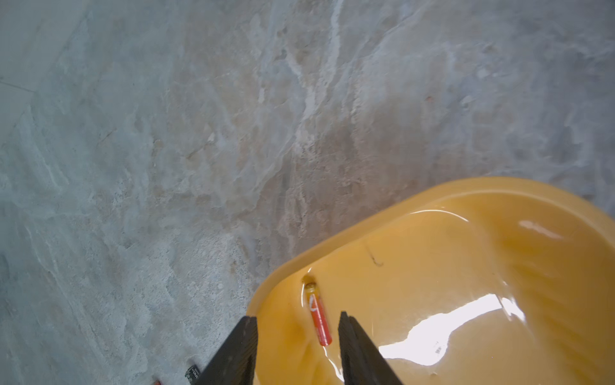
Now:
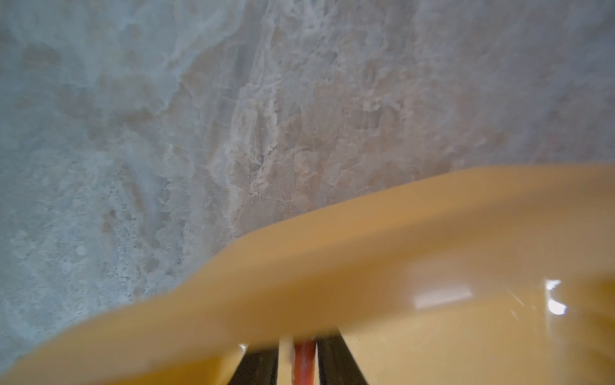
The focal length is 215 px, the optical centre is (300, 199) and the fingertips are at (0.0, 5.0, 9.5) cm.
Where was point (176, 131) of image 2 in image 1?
[260, 216]
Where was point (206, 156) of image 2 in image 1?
[275, 224]
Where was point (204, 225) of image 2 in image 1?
[279, 259]
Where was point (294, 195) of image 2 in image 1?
[320, 233]
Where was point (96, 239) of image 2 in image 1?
[227, 278]
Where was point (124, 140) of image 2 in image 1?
[238, 225]
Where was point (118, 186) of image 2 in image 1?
[236, 248]
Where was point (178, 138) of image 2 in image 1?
[262, 219]
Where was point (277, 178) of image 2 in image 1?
[310, 227]
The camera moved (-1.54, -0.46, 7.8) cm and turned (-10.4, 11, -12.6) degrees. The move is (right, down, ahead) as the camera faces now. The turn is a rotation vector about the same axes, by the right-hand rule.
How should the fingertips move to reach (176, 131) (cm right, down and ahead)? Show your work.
In image 1: (260, 216)
Lens distortion: small
Corrected for the turn = (260, 216) rotated by (10.4, -11, 12.6) degrees = (216, 162)
Disparity in x = 216 − 176 = 40 px
Pixels from centre = 216 − 300 = -84 px
Depth = (focal length × move right − pixels from centre × move ahead) ÷ disparity = (215 × (-1.54) − (-84) × 7.8) ÷ 40 = (-331.1 − (-655.2)) ÷ 40 = 324.1 ÷ 40 = 8.1 cm
Right of the camera ≈ -4.7 cm
Down from the camera ≈ -2.4 cm
From the fingertips = (right, down, depth) − fingertips = (-4.7, -2.4, 8.1) − (0.0, 5.0, 9.5) = (-4.7, -7.4, -1.4) cm
Between the fingers? no
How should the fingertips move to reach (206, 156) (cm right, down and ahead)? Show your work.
In image 1: (275, 224)
Lens distortion: small
Corrected for the turn = (275, 224) rotated by (10.4, -11, 12.6) degrees = (231, 174)
Disparity in x = 231 − 206 = 25 px
Pixels from centre = 231 − 300 = -69 px
Depth = (focal length × move right − pixels from centre × move ahead) ÷ disparity = (215 × (-1.54) − (-69) × 7.8) ÷ 25 = (-331.1 − (-538.2)) ÷ 25 = 207.1 ÷ 25 = 8.3 cm
Right of the camera ≈ -3.6 cm
Down from the camera ≈ -1.5 cm
From the fingertips = (right, down, depth) − fingertips = (-3.6, -1.5, 8.3) − (0.0, 5.0, 9.5) = (-3.6, -6.5, -1.2) cm
Between the fingers? no
